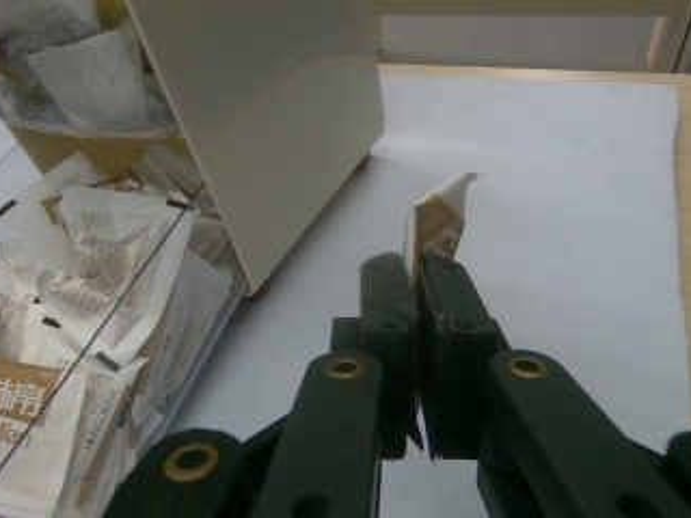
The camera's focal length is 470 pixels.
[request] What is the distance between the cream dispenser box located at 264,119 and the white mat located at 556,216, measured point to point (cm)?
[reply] About 16.6 centimetres.
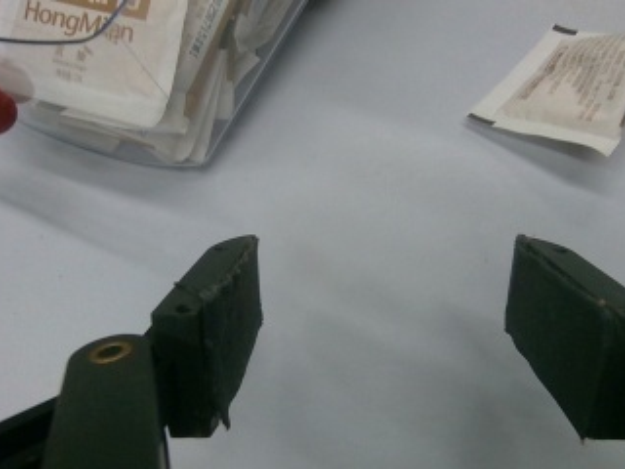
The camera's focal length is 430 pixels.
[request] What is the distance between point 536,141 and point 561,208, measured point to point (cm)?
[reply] About 2.8 centimetres.
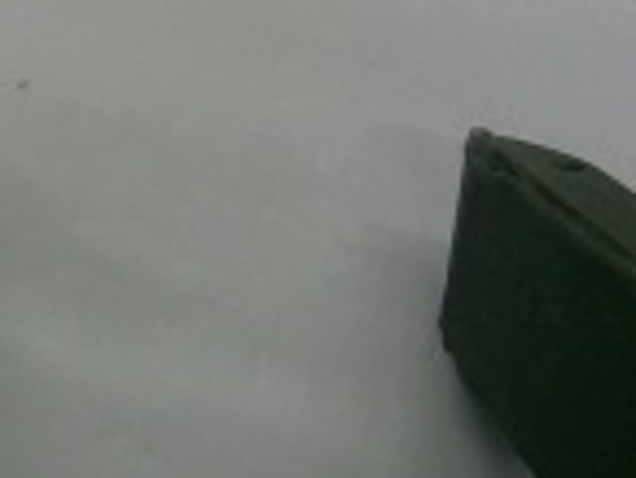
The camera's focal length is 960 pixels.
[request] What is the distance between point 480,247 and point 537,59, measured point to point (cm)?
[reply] About 5.2 centimetres.
